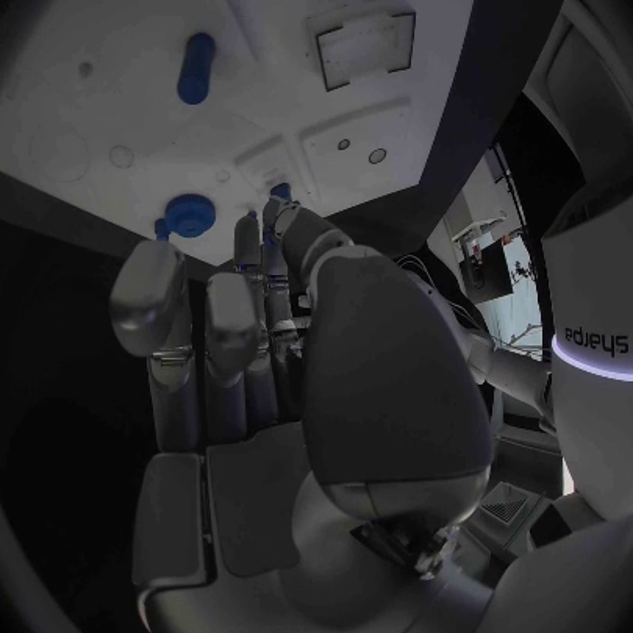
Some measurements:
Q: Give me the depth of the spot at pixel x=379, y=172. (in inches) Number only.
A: 9.5
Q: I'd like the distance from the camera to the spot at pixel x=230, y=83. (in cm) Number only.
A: 10.2
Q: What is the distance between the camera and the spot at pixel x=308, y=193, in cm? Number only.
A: 24.7
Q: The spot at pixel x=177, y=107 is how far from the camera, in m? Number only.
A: 0.098
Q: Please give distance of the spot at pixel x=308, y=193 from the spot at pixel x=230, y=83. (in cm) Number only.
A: 15.4
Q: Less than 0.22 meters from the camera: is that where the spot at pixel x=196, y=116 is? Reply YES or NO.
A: YES
